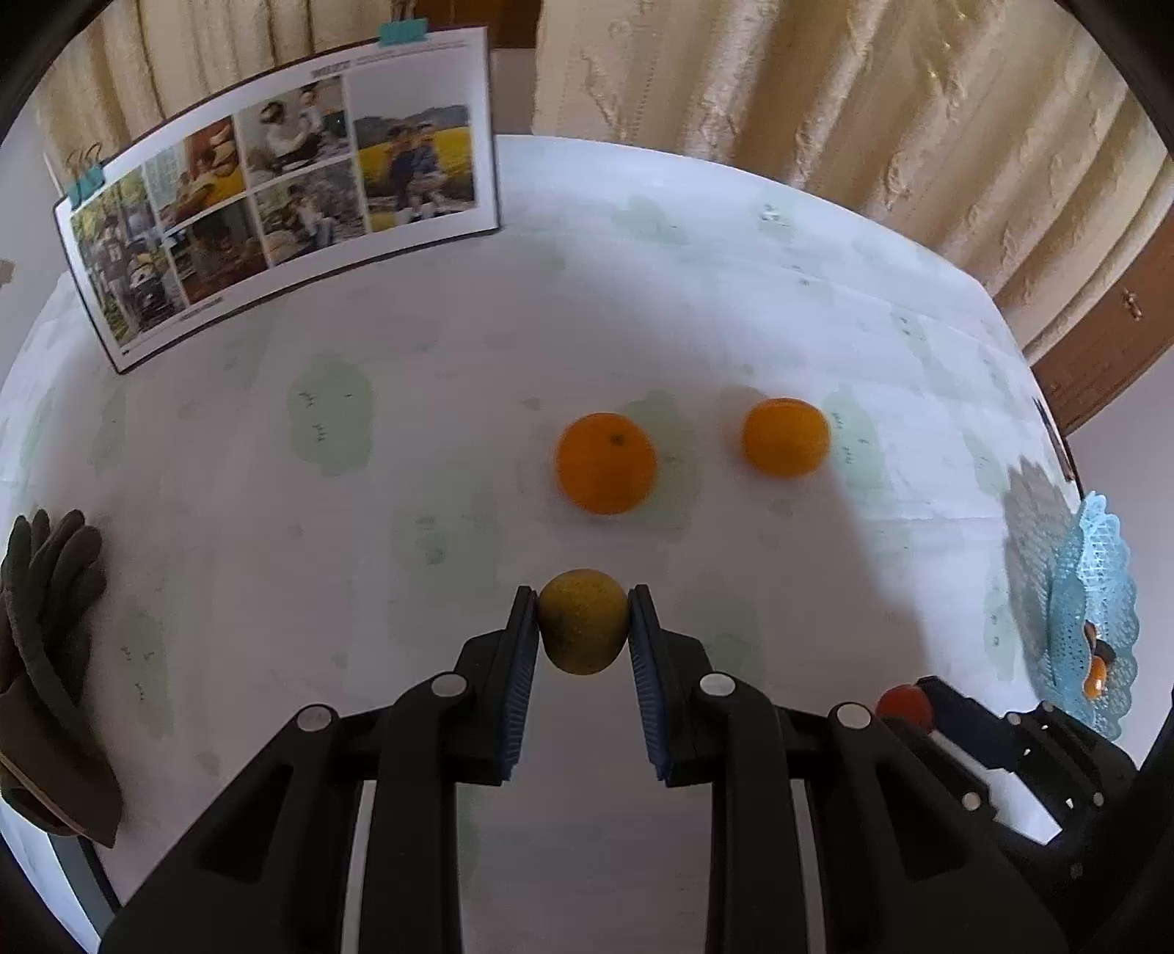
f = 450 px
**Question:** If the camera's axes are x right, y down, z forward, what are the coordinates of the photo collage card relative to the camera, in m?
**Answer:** (-0.131, -0.182, 0.177)

